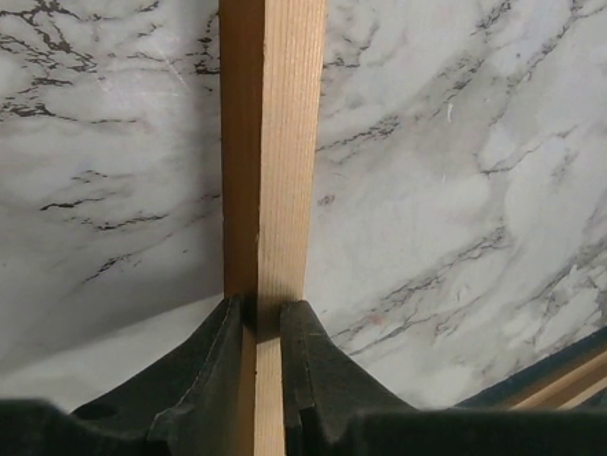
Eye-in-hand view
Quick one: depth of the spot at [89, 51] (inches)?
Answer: 4.2
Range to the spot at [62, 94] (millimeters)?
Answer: 109
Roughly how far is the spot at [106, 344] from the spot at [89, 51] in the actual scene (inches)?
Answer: 3.1
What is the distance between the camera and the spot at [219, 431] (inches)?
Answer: 3.5
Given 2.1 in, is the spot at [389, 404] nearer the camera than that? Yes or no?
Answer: No.
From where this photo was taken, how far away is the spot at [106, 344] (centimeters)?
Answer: 14.5
